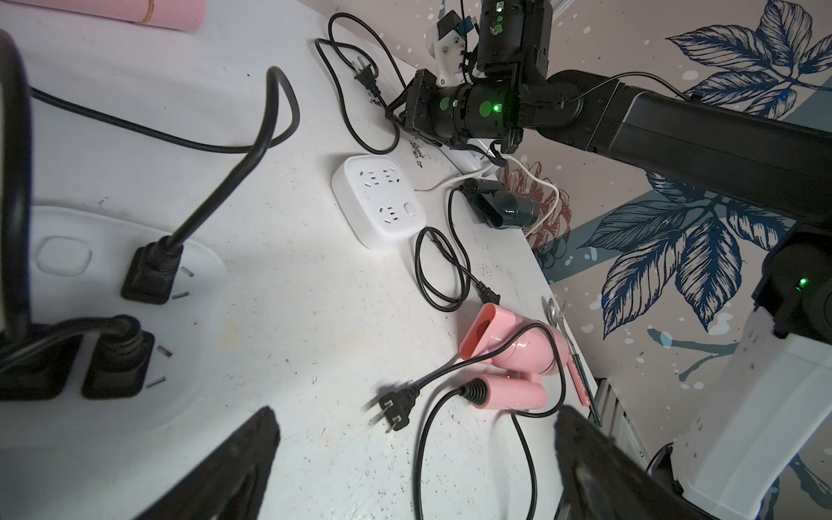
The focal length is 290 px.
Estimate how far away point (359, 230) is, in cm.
30.0
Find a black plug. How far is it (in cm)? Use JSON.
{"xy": [397, 403], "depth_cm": 24.0}
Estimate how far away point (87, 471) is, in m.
0.14
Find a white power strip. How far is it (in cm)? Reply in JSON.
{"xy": [382, 210], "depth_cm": 30.7}
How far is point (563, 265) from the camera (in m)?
0.67
